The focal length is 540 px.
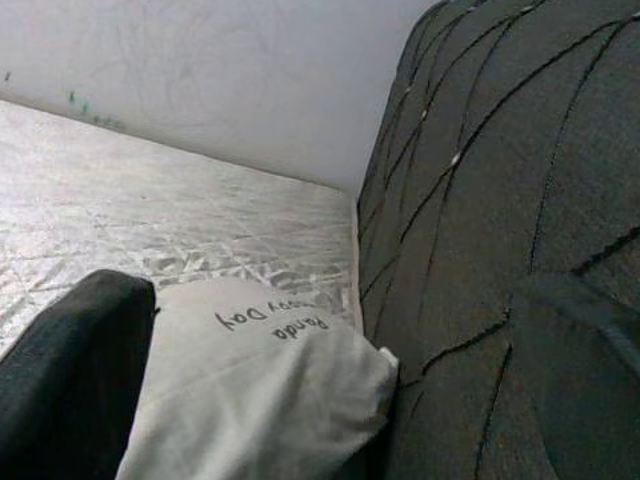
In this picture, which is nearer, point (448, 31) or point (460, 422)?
point (460, 422)

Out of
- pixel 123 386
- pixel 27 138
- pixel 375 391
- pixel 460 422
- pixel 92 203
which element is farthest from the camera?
pixel 27 138

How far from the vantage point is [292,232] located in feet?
3.75

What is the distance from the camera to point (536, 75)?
0.48 m

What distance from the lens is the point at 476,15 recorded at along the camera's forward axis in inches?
31.48

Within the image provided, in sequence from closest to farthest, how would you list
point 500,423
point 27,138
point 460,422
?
point 500,423
point 460,422
point 27,138

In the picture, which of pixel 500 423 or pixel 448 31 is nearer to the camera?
pixel 500 423

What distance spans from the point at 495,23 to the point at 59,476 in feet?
2.41

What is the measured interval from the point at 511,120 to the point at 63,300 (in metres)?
0.48

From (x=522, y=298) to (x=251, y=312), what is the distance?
0.48 m

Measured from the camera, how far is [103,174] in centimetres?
116.7

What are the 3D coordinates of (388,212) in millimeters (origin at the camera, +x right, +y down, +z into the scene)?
(114, -45, 917)

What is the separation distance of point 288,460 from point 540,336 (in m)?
0.40

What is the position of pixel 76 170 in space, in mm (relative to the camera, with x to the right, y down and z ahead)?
(-523, -150, 1145)

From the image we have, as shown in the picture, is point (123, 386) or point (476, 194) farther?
point (476, 194)

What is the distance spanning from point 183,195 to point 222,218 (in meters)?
0.12

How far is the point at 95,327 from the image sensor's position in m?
0.07

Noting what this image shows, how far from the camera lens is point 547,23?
534 millimetres

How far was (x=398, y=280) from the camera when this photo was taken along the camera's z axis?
0.71 meters

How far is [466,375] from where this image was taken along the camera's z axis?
412mm

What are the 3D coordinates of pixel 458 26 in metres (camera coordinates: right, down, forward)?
(0.213, -0.331, 0.865)

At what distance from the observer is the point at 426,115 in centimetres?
84.6

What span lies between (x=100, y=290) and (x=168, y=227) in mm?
976
